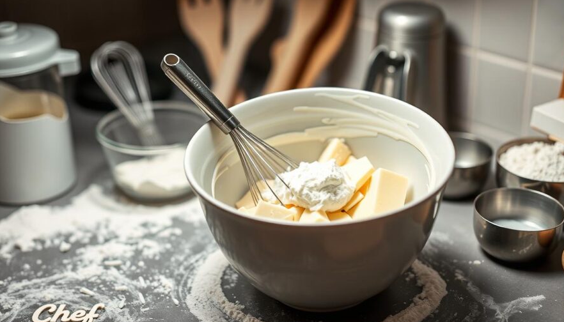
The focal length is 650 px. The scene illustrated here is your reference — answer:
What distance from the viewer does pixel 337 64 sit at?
127 centimetres

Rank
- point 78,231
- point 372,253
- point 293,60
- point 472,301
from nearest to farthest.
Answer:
point 372,253 → point 472,301 → point 78,231 → point 293,60

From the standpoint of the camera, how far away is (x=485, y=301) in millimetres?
758

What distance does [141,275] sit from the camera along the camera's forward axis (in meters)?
0.84

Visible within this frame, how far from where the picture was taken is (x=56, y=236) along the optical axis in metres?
0.93

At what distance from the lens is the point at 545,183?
2.76 feet

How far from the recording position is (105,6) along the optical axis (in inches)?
53.0

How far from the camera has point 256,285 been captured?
72cm

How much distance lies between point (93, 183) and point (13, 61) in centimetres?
25

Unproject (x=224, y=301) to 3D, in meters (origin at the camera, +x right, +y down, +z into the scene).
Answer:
(-0.07, 0.17, 0.78)

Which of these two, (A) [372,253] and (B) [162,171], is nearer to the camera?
(A) [372,253]

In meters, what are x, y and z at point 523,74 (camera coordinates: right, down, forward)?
(0.36, -0.13, 0.97)

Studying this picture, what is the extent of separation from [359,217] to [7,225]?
53 centimetres

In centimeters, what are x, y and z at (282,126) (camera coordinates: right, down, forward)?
(0, -4, 85)

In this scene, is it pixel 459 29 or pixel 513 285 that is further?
pixel 459 29

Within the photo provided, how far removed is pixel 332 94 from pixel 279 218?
0.20 meters

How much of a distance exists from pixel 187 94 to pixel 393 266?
0.30 metres

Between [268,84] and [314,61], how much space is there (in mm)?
100

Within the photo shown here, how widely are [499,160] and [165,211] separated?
0.50 meters

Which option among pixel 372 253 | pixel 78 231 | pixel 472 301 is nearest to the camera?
pixel 372 253

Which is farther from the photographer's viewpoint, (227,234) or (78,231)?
(78,231)

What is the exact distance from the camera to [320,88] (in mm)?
835

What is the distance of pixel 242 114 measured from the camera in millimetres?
808
